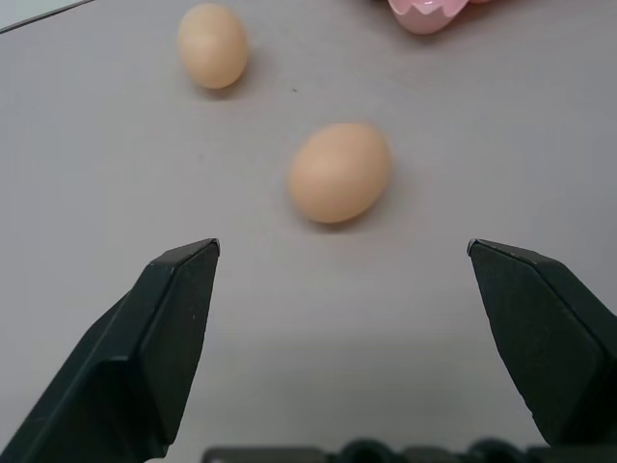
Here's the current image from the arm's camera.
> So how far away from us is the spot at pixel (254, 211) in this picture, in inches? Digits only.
6.8
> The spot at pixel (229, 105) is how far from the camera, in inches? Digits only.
8.2
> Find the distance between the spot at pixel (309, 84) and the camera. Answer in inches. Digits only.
8.4
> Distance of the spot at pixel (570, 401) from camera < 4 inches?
yes
